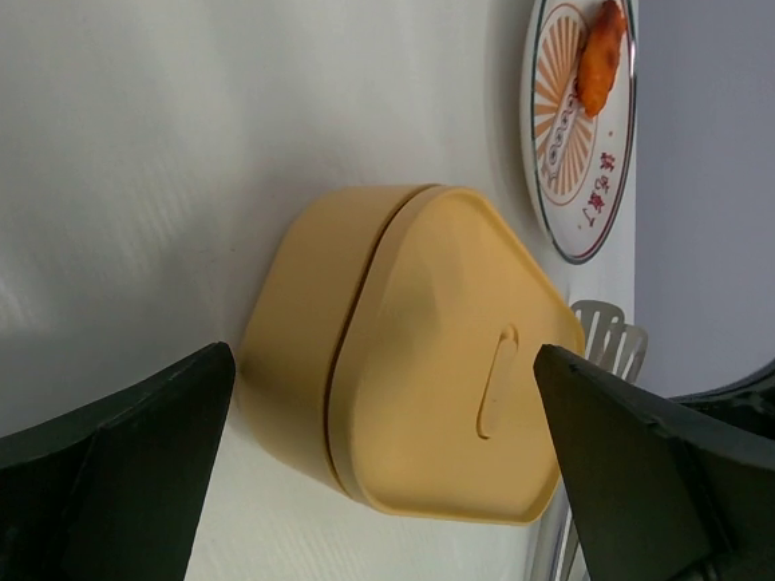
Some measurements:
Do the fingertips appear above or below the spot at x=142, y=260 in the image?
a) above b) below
b)
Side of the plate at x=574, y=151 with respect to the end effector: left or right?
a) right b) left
a)
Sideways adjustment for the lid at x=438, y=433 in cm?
Right: 1.6 centimetres.
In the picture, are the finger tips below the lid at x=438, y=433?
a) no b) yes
a)
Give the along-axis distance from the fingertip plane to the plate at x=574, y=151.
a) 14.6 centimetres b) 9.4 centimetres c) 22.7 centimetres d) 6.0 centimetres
c)
